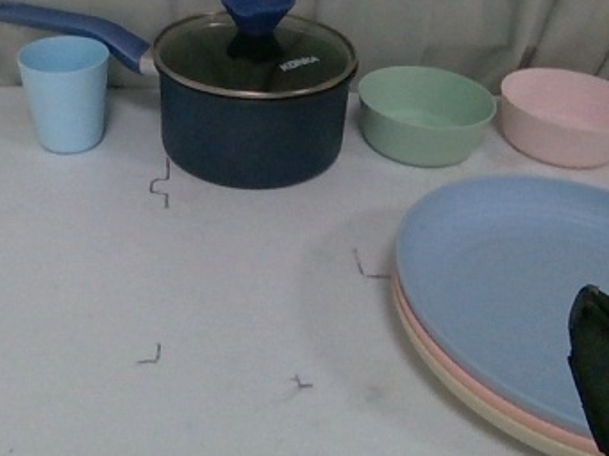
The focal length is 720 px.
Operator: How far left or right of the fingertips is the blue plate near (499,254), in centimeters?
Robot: Right 19.9 cm.
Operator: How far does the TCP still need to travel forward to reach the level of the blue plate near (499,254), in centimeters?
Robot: 30.9 cm.
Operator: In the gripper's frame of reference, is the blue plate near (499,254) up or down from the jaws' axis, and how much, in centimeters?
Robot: Down 24.5 cm.
